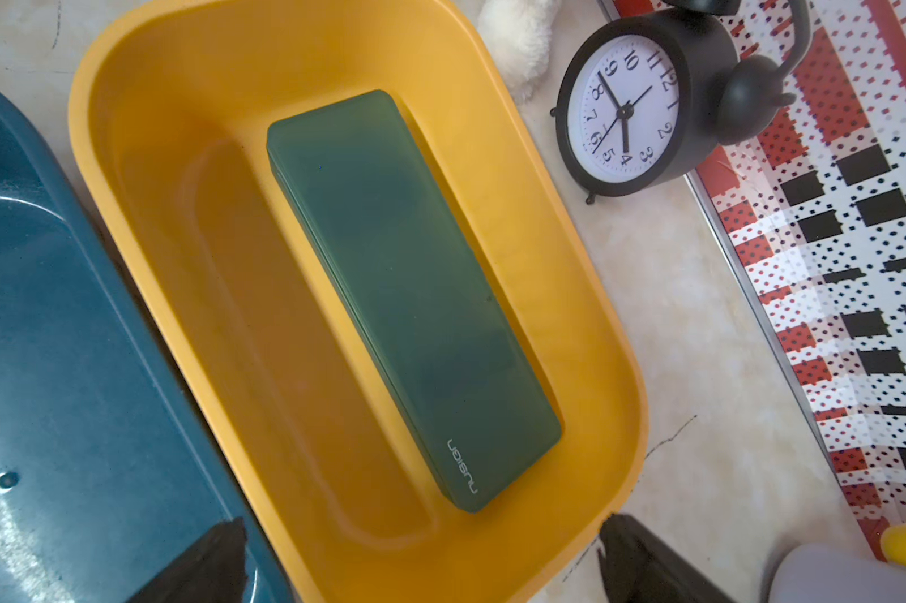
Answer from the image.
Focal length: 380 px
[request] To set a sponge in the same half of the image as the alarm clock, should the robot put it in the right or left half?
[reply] right
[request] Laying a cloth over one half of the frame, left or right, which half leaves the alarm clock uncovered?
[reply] left
